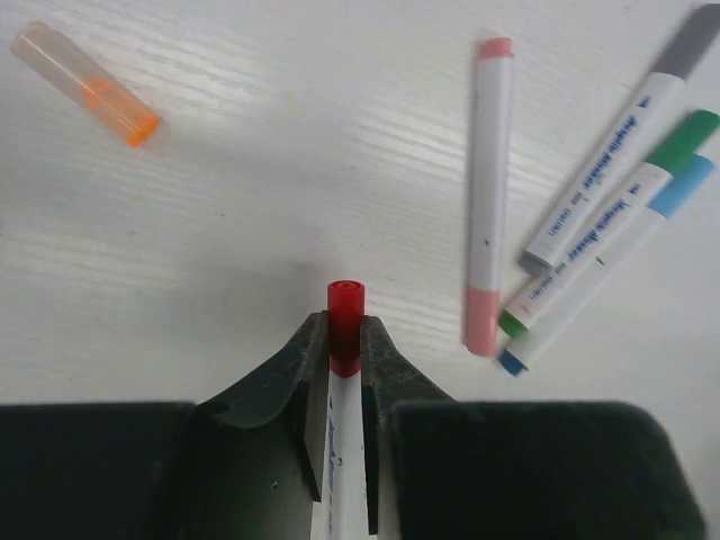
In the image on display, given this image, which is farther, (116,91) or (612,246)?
(612,246)

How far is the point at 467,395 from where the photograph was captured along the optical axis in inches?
7.96

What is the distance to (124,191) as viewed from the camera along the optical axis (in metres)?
0.146

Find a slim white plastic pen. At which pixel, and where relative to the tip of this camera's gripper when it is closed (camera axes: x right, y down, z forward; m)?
(345,451), offset (-0.001, 0.049, 0.013)

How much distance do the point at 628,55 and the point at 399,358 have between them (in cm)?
15.8

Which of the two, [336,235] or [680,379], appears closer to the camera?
[336,235]

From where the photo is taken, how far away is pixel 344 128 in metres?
0.156

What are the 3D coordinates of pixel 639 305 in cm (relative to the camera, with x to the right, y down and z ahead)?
(13.2, 1.4, 20.9)

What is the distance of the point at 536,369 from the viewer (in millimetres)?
206

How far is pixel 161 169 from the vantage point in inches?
5.77

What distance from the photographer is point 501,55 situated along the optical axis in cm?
15.5

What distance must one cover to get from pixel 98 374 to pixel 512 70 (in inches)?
7.44

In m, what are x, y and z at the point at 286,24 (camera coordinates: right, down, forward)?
(-0.025, -0.082, 0.142)

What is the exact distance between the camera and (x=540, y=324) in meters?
0.190

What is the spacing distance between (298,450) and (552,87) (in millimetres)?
162

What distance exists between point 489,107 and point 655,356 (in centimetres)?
15.5

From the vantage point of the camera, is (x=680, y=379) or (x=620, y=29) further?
(x=680, y=379)

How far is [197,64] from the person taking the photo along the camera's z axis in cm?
14.0

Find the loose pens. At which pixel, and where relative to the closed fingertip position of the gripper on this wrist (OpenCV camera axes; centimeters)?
[489,203], offset (5.6, -4.5, 2.5)
